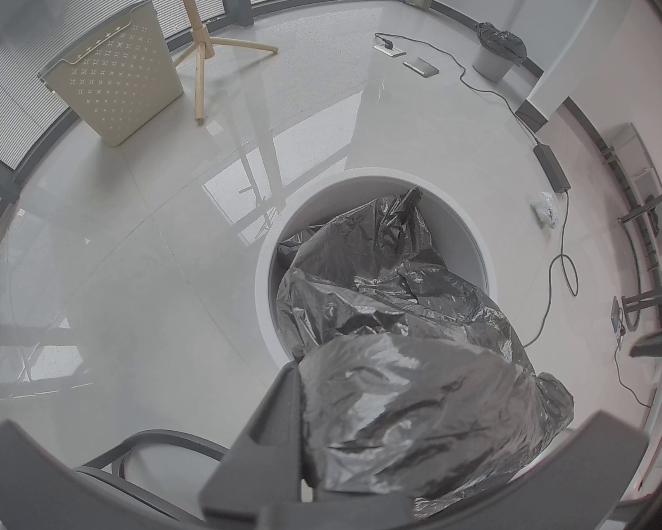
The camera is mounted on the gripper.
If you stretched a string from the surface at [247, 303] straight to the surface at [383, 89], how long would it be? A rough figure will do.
77 centimetres
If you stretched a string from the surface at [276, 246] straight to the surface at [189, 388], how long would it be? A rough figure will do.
39 centimetres
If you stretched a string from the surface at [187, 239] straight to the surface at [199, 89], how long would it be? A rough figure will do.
46 centimetres
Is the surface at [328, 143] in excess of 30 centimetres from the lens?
yes
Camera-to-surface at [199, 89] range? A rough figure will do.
43 centimetres
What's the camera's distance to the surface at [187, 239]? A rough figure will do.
40 centimetres
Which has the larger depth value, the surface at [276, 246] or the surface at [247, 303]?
the surface at [247, 303]
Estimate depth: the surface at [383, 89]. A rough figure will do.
58 centimetres
